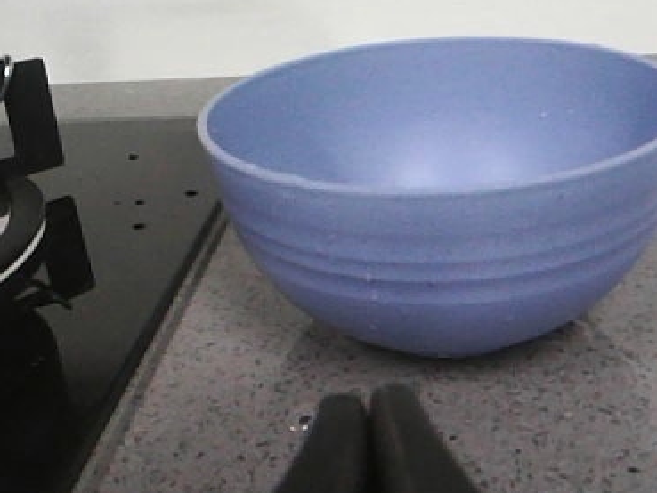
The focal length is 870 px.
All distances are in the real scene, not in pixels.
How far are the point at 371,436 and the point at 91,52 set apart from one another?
21.21 inches

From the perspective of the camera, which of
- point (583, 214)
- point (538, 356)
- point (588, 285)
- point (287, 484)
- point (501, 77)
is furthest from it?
point (501, 77)

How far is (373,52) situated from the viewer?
1.104 feet

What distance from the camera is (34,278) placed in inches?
13.05

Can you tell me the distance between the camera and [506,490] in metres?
0.220

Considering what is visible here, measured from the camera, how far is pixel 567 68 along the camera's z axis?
314mm

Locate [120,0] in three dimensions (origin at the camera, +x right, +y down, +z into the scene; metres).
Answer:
(-0.135, -0.160, 0.572)

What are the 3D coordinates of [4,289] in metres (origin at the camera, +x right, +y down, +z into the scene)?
(-0.117, 0.015, 0.324)

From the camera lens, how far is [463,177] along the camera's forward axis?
1.151 ft

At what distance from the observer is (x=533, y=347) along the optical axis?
27.3cm

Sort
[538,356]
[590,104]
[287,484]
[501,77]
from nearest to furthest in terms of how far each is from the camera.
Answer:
1. [287,484]
2. [538,356]
3. [590,104]
4. [501,77]

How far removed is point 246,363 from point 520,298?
9.8cm

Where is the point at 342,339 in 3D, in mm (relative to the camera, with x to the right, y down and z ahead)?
(5, 30, 288)

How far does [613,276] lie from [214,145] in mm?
117

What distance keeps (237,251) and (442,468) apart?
26.8cm

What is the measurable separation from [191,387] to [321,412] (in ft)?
0.566

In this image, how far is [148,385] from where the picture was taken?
276 millimetres

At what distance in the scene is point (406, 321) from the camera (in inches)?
9.21

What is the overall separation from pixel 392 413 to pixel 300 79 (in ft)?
0.775

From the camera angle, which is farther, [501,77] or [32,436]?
[501,77]

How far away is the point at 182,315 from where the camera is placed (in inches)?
12.28

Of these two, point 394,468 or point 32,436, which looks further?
point 32,436
